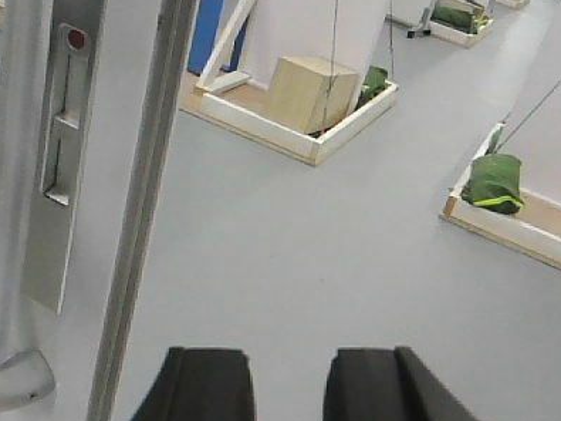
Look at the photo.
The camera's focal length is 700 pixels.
Between point x=466, y=239 and point x=307, y=404, which is nearer the lens? Reply in plain English. Point x=307, y=404.
i need the depth for point x=416, y=214
Report lengths in m. Reply in plain English. It's 2.49m away.
What depth does the camera see point x=164, y=416 at? Report lengths in m. Reply in plain English. Point x=164, y=416 sits about 0.09m away.
Find which of point x=510, y=171 and point x=308, y=266 lies farther from the camera. Reply in plain English. Point x=510, y=171 lies farther out.
How far is point x=286, y=202 from me, looking through this camera? Report lengths in m. Reply in plain English. The camera is 2.31m from point x=286, y=202.
